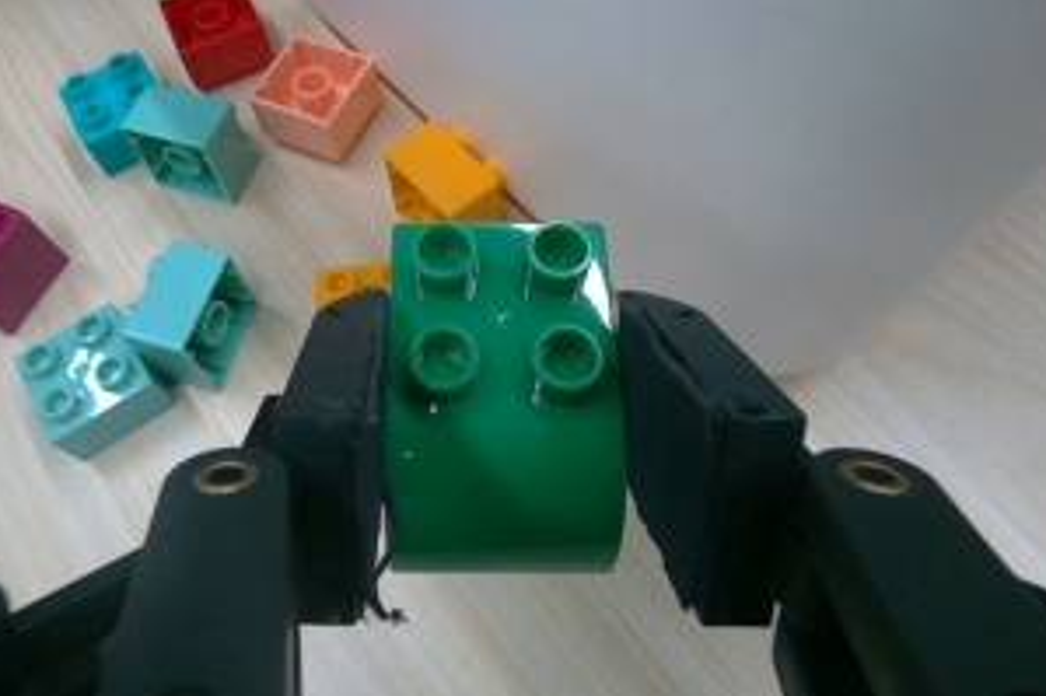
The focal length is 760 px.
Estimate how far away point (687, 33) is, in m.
0.13
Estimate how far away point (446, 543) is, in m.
0.09
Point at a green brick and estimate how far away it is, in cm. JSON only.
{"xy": [505, 466], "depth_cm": 9.4}
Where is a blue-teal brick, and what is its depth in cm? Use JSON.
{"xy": [194, 313], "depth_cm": 20.5}
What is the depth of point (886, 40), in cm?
10.2
